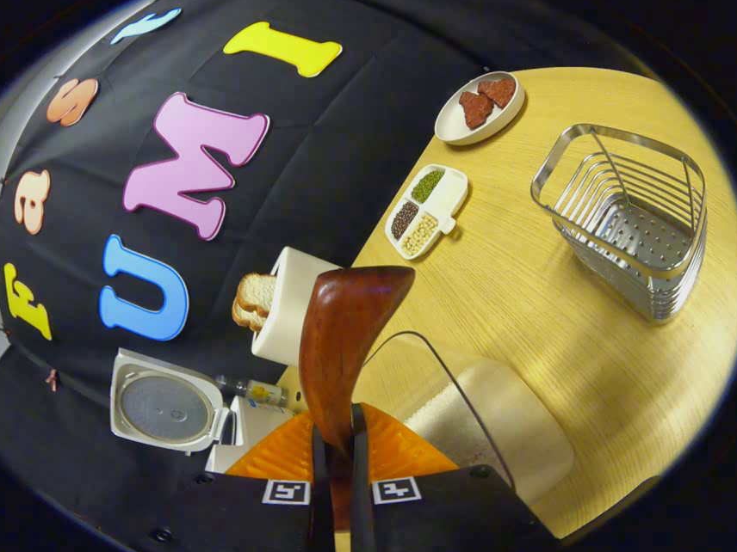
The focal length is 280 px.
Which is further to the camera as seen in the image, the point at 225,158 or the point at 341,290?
the point at 225,158

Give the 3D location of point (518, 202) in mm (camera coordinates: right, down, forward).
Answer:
(163, -89, 256)

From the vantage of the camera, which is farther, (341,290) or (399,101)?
(399,101)

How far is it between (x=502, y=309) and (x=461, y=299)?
0.201 ft

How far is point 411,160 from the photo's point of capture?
61.6cm

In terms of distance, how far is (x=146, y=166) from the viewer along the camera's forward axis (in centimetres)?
46.8

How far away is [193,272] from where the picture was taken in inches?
24.50

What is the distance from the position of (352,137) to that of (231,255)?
44.2cm

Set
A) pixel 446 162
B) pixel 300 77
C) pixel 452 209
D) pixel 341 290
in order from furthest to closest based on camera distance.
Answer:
1. pixel 300 77
2. pixel 446 162
3. pixel 452 209
4. pixel 341 290

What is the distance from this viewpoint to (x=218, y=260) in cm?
62.8

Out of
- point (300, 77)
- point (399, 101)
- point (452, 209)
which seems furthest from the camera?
point (399, 101)

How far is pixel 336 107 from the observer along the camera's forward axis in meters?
0.527

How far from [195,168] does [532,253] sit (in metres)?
0.677

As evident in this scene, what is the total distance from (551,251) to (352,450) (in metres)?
0.228

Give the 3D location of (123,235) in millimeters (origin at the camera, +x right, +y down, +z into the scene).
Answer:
(-653, -136, 521)

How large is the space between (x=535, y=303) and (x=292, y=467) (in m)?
0.221

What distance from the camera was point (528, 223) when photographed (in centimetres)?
23.8

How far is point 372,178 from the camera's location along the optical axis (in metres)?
0.620

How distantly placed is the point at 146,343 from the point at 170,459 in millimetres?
574

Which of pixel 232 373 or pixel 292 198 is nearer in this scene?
pixel 292 198

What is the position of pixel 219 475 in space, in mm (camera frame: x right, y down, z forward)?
(-43, 70, 54)

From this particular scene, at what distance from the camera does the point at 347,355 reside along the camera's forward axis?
84 millimetres

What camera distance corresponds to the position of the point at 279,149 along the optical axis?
54.5cm
